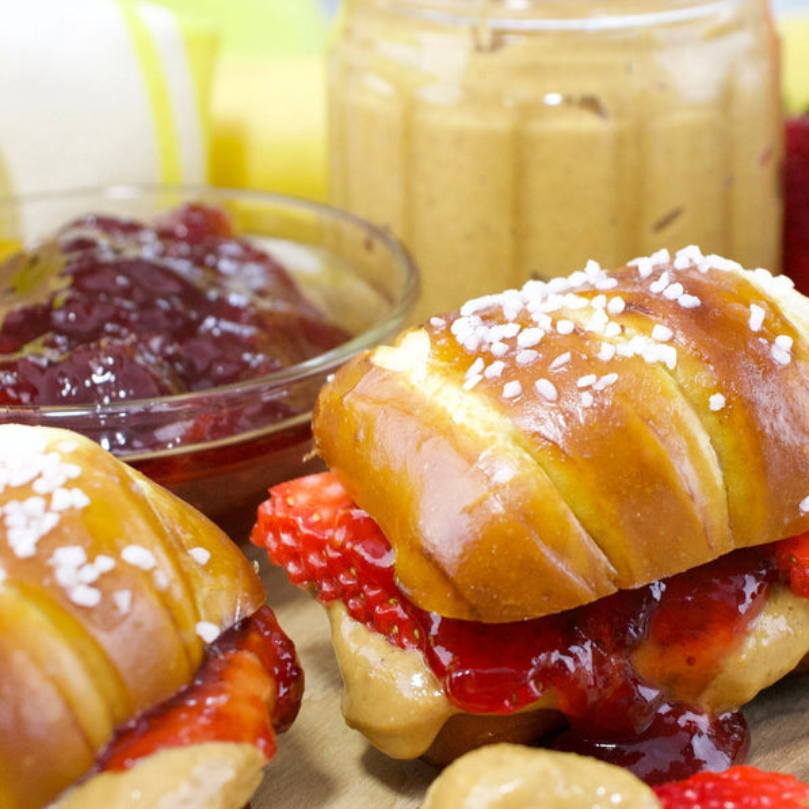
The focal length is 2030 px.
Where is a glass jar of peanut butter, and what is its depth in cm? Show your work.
Pixel: (560, 100)
Endpoints: (332, 113), (775, 88)
Apparent size = sqrt((775 - 332)^2 + (113 - 88)^2) = 444 px
Physical size ≈ 7.7 cm
Distance = focal length * physical size / apparent size = 2030 * 7.7 / 444 = 35.2 cm
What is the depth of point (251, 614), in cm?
25.4
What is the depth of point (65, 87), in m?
0.385
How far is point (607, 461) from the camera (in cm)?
24.8
